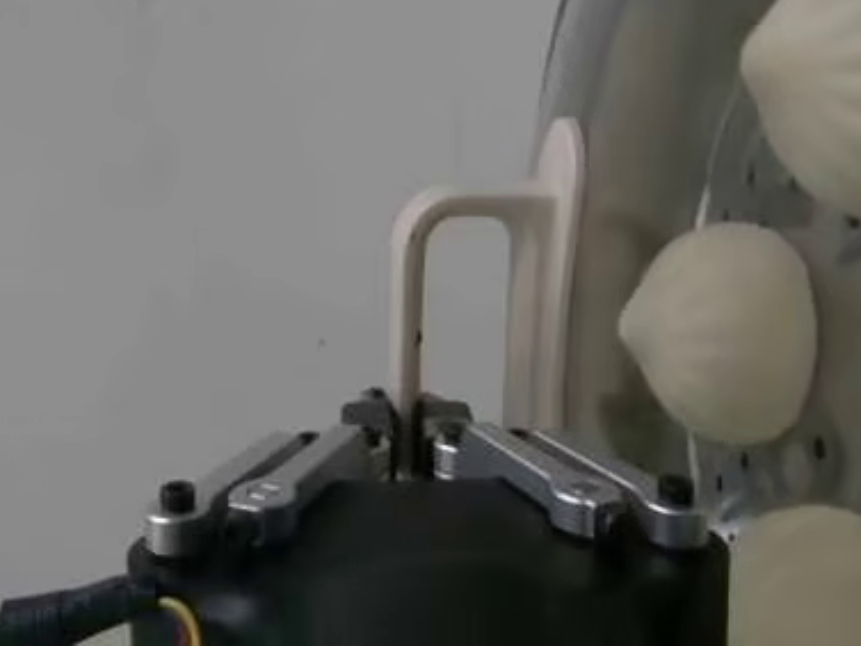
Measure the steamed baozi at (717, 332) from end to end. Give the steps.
Real size ≈ 7.4 cm
Opposite edges: (717, 224), (717, 441)
Size in pixels = 441 − 224 = 217 px
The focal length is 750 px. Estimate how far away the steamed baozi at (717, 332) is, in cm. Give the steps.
Distance = focal length × real size / size in pixels = 750 × 7.4 / 217 = 25.6 cm
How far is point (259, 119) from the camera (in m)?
0.508
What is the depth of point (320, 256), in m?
0.516
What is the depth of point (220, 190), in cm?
51.3
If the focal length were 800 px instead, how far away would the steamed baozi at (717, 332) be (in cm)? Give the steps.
Distance = focal length × real size / size in pixels = 800 × 7.4 / 217 = 27.3 cm
